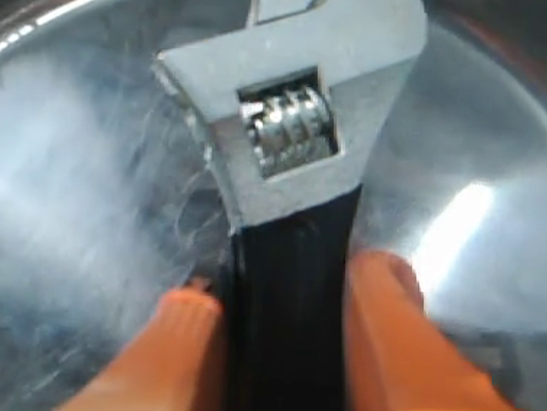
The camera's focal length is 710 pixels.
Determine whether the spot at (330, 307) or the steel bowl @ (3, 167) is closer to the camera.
the spot at (330, 307)
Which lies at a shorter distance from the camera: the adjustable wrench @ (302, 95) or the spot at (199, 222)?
the adjustable wrench @ (302, 95)
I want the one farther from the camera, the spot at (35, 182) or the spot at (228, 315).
the spot at (35, 182)
